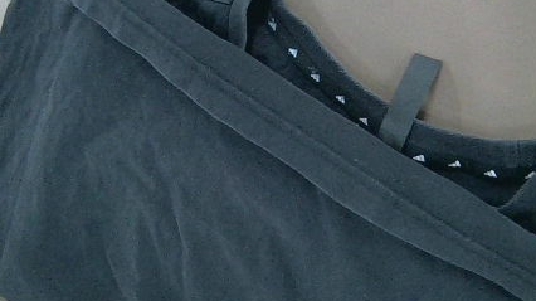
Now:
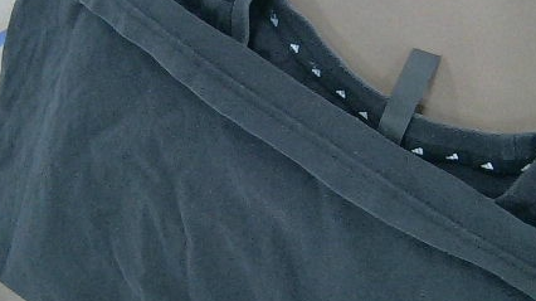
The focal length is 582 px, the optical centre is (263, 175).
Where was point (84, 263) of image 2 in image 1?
[78, 271]
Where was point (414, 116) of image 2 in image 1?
[415, 122]
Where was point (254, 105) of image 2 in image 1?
[252, 110]
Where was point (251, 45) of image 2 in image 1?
[248, 50]
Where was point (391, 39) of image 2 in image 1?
[392, 44]
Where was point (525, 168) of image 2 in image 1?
[529, 175]
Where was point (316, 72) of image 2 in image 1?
[315, 77]
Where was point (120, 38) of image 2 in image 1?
[114, 42]
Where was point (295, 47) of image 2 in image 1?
[293, 51]
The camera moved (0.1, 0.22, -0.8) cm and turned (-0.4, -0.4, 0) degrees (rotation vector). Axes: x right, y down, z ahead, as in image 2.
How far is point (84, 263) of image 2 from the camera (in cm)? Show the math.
Match in image 1: (78, 271)
Lens distortion: small
Corrected for the turn = (78, 271) rotated by (0.4, 0.4, 0) degrees = (83, 267)
Parallax in y = 267 - 263 = 4 px, too small to triangulate
Depth ≈ 47.7 cm
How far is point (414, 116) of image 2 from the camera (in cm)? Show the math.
Match in image 1: (415, 122)
Lens distortion: small
Corrected for the turn = (415, 122) rotated by (0.4, 0.4, 0) degrees = (419, 118)
Parallax in x = 419 - 414 = 5 px, too small to triangulate
Depth ≈ 32.9 cm
